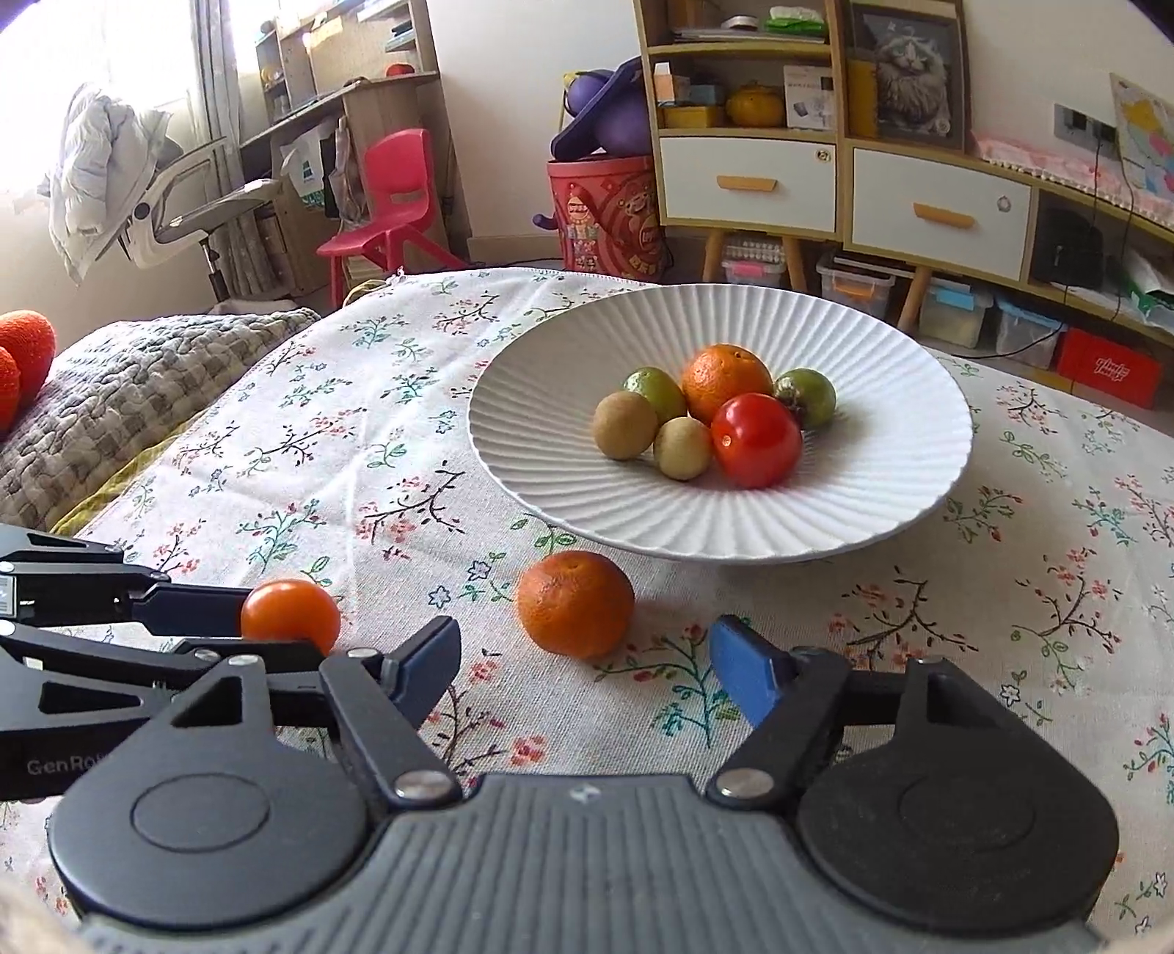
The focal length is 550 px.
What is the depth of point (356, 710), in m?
0.07
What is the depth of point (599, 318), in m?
0.29
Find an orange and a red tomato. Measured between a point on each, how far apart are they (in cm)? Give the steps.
Orange: at (577, 601), depth: about 15.9 cm
Red tomato: at (756, 432), depth: about 19.9 cm
Gap across the image: about 8.7 cm
Depth gap = 19.9 - 15.9 = 4.0 cm
Straight-line distance = sqrt(gap across the image^2 + depth gap^2) = sqrt(8.7^2 + 4.0^2) = 9.6 cm
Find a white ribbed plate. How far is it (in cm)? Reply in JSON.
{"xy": [894, 448], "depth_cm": 19.2}
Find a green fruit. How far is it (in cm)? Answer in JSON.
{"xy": [805, 392], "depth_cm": 21.4}
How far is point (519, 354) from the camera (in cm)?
26.0
